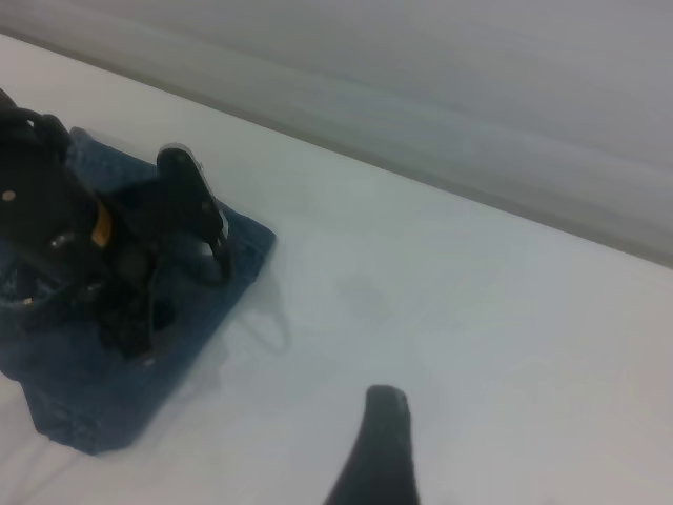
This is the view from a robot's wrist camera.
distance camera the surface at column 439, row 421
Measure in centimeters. Approx. 56.7 centimeters.
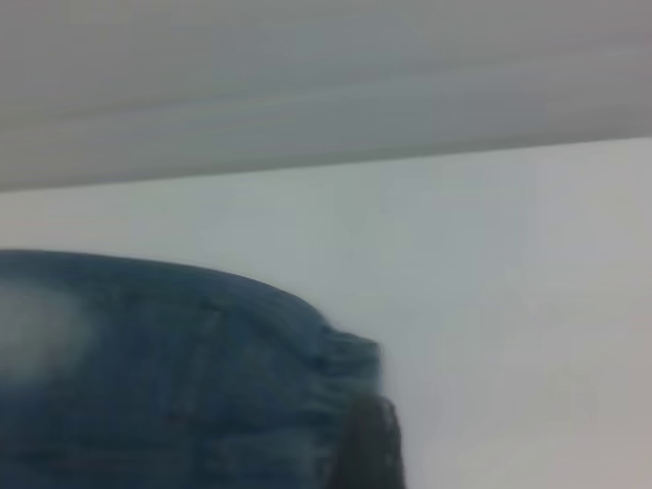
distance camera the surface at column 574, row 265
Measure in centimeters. Approx. 64.3 centimeters.
